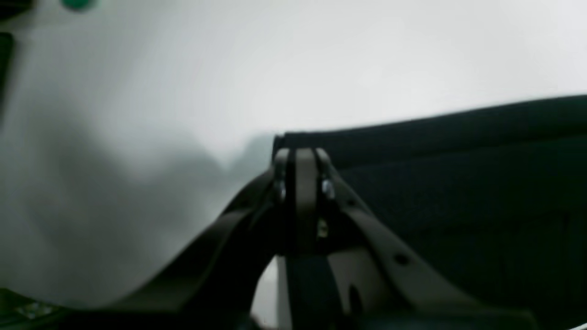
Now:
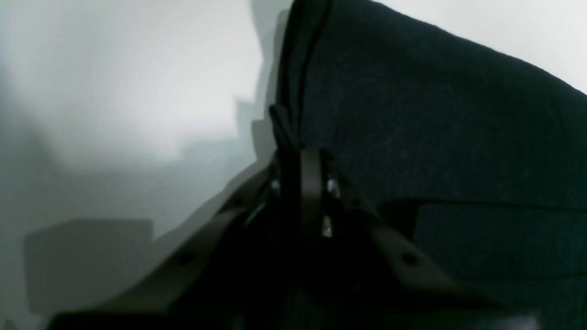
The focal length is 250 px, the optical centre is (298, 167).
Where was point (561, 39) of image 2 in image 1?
out of view
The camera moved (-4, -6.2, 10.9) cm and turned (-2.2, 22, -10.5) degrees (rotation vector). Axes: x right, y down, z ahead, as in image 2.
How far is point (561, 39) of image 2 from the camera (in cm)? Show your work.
In image 1: out of view, so can't triangulate
Depth ≈ 17.0 cm
